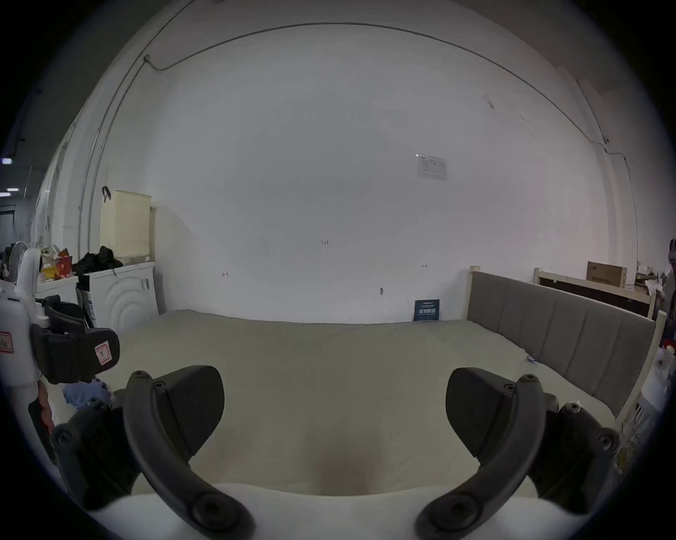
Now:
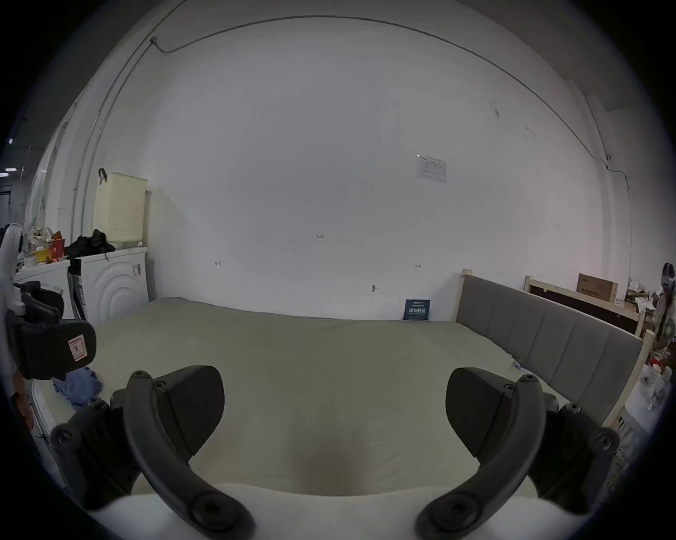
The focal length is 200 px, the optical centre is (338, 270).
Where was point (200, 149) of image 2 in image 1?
[201, 163]
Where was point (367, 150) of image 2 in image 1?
[366, 154]
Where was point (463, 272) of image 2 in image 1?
[471, 269]
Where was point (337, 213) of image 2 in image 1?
[341, 218]
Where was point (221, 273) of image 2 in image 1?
[229, 284]
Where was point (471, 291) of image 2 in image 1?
[481, 288]
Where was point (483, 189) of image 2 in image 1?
[485, 184]
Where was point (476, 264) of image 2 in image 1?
[482, 261]
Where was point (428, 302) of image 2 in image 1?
[437, 301]
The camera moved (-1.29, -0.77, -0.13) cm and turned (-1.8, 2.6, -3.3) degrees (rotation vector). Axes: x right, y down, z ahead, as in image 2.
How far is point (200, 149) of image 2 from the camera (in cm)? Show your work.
Match in image 1: (201, 163)
Lens distortion: too large to triangulate
Estimated depth ≈ 99.3 cm
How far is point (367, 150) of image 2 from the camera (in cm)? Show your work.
Match in image 1: (366, 154)
Lens distortion: too large to triangulate
Estimated depth ≈ 106.5 cm
